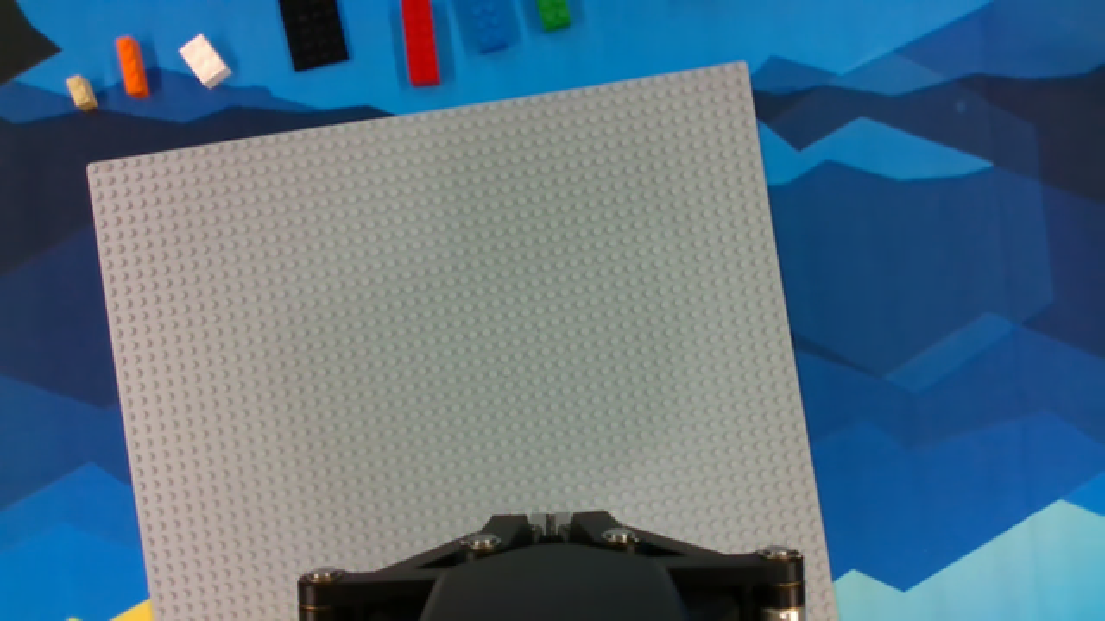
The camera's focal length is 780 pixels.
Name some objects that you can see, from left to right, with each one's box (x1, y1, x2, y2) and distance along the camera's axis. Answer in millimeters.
white lego brick: [66, 76, 98, 112], 445 mm
white lego brick: [90, 64, 836, 621], 448 mm
orange lego brick: [116, 36, 150, 98], 445 mm
white lego brick: [180, 34, 231, 88], 443 mm
red lego brick: [402, 0, 440, 86], 447 mm

